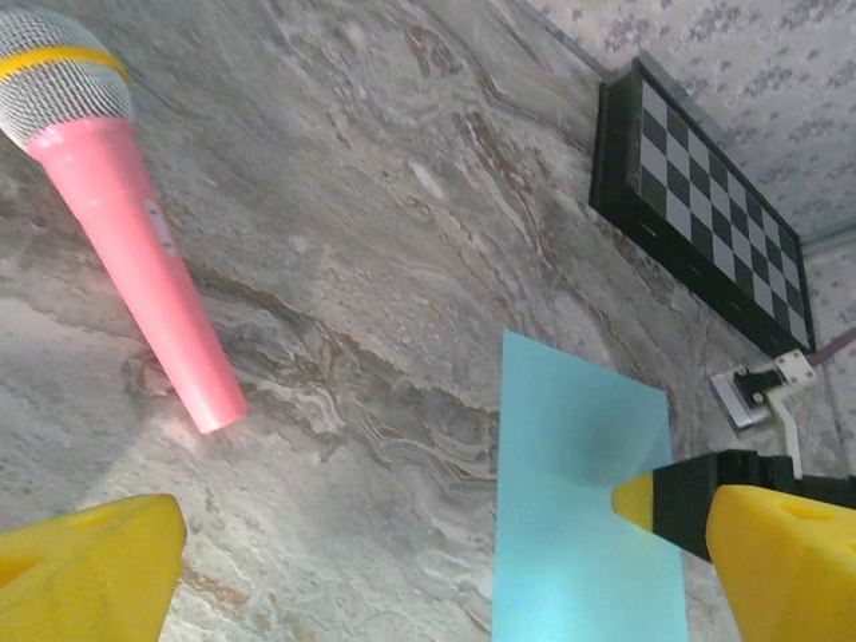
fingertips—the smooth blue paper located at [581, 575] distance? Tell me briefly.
Something like 298 mm.
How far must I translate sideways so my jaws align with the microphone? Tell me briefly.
140 mm to the left, more or less.
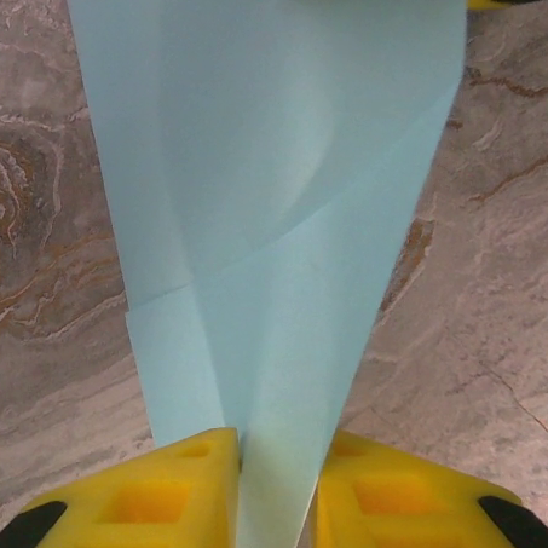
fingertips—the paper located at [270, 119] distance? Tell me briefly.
Something like 80 mm.
